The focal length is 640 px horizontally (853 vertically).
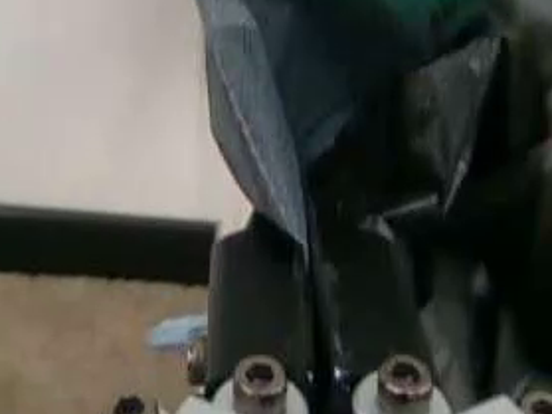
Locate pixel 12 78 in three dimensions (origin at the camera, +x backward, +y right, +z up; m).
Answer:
(-0.477, -0.201, 0.073)

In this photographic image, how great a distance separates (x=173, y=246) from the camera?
0.569m

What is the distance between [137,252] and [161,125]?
92 millimetres

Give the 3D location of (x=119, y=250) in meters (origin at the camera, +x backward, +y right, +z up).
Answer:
(-0.556, -0.137, -0.029)

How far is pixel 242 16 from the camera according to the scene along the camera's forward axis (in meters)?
0.120

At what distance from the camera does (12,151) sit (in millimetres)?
499

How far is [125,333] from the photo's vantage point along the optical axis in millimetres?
526

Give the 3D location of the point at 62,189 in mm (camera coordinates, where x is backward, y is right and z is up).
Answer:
(-523, -178, 11)

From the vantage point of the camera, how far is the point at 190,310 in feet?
1.869

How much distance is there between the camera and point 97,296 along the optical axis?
1.787ft

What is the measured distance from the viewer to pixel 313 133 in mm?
130

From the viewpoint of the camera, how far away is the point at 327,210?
0.122 metres

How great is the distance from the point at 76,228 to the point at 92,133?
0.220 feet

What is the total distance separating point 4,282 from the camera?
0.525 metres
